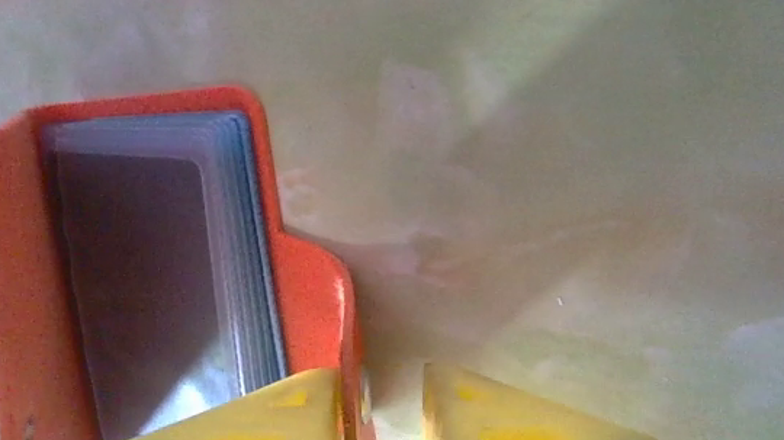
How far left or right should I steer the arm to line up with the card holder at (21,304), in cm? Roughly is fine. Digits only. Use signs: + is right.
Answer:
-8
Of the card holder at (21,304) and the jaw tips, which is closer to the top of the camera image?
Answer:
the card holder at (21,304)
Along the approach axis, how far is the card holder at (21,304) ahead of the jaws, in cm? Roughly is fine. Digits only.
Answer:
3
